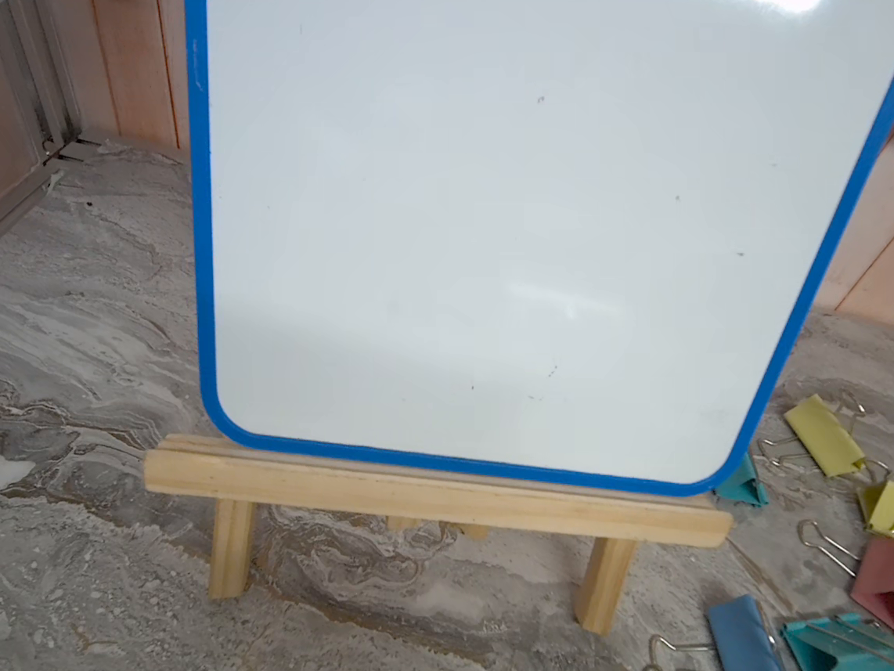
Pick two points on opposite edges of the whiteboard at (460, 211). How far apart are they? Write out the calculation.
True size ≈ 20.5 cm
Opposite edges: (195, 211), (848, 211)
Apparent size = 848 − 195 = 653 px
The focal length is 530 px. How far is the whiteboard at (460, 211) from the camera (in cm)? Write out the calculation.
Depth = focal length × true size / apparent size = 530 × 20.5 / 653 = 16.6 cm
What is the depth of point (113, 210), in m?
0.391
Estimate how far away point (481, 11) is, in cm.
14.5
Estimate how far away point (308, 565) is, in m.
0.253
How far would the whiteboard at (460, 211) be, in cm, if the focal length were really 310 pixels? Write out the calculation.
Depth = focal length × true size / apparent size = 310 × 20.5 / 653 = 9.7 cm
